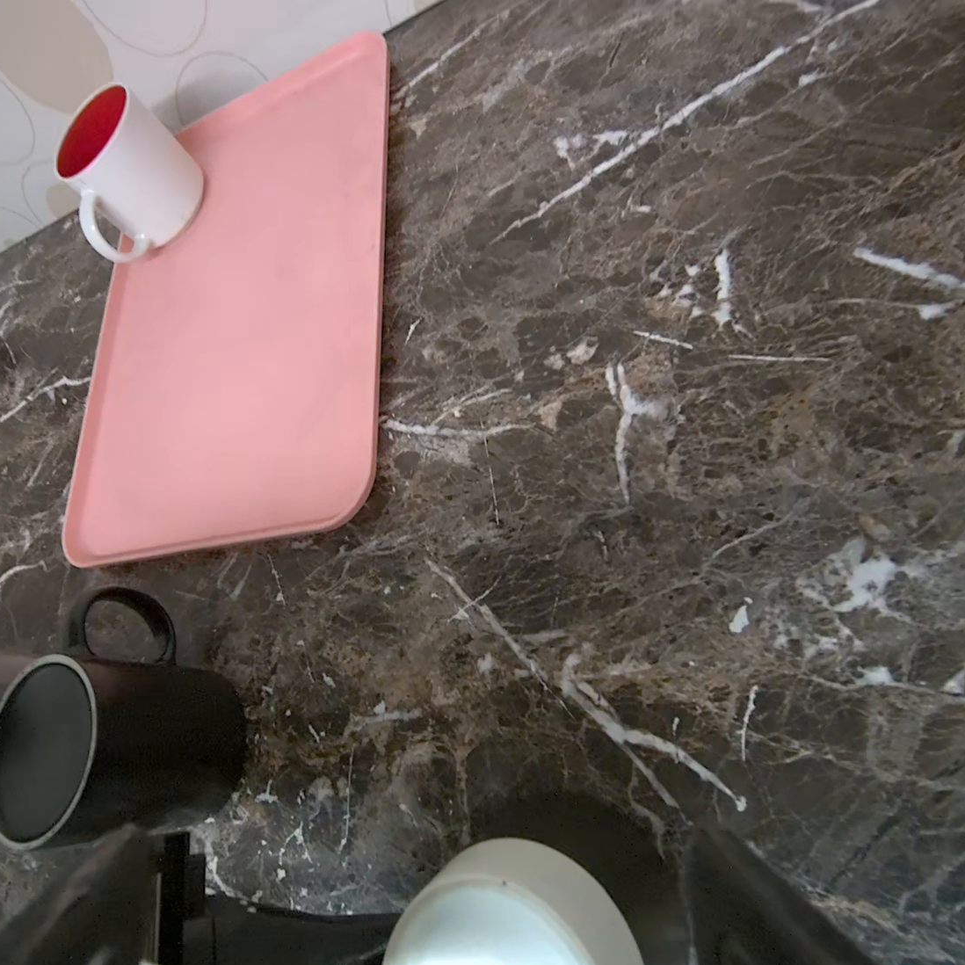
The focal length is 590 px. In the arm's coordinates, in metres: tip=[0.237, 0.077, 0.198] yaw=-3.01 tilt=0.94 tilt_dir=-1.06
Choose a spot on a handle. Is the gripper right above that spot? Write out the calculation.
Handle: at (80, 627)
Going straight down, the gripper lands at: (611, 803)
Error right in the picture ~ -0.244 m
Error up in the picture ~ 0.079 m
Picture right, in the arm's axes = (cos(yaw), sin(yaw)) = (cos(-3.01), sin(-3.01)) = (-0.991, -0.131)
Picture up, in the arm's axes = (-sin(yaw), cos(yaw)) = (0.131, -0.991)
Move = error right * picture right + error up * picture up = -0.244 * (-0.991, -0.131) + 0.079 * (0.131, -0.991) = (0.252, -0.046) m
Target = tip + move = (0.237, 0.077) + (0.252, -0.046) = (0.489, 0.031) m
Length of the move = sqrt(0.252**2 + (-0.046)**2) = 0.256 m
Lined up (within 0.02 m)? 0.256 >= 0.02, so no
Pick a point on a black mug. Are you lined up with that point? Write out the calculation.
Black mug: at (115, 741)
Going straight down, the gripper lands at: (611, 803)
Error right in the picture ~ -0.197 m
Error up in the picture ~ 0.025 m
Picture right, in the arm's axes = (cos(yaw), sin(yaw)) = (cos(-3.01), sin(-3.01)) = (-0.991, -0.131)
Picture up, in the arm's axes = (-sin(yaw), cos(yaw)) = (0.131, -0.991)
Move = error right * picture right + error up * picture up = -0.197 * (-0.991, -0.131) + 0.025 * (0.131, -0.991) = (0.199, 0.001) m
Target = tip + move = (0.237, 0.077) + (0.199, 0.001) = (0.436, 0.078) m
Length of the move = sqrt(0.199**2 + 0.001**2) = 0.199 m
Lined up (within 0.02 m)? 0.199 >= 0.02, so no
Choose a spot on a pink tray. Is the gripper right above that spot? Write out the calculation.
Pink tray: at (227, 448)
Going straight down, the gripper lands at: (611, 803)
Error right in the picture ~ -0.229 m
Error up in the picture ~ 0.207 m
Picture right, in the arm's axes = (cos(yaw), sin(yaw)) = (cos(-3.01), sin(-3.01)) = (-0.991, -0.131)
Picture up, in the arm's axes = (-sin(yaw), cos(yaw)) = (0.131, -0.991)
Move = error right * picture right + error up * picture up = -0.229 * (-0.991, -0.131) + 0.207 * (0.131, -0.991) = (0.254, -0.175) m
Target = tip + move = (0.237, 0.077) + (0.254, -0.175) = (0.491, -0.098) m
Length of the move = sqrt(0.254**2 + (-0.175)**2) = 0.308 m
Lined up (within 0.02 m)? 0.308 >= 0.02, so no
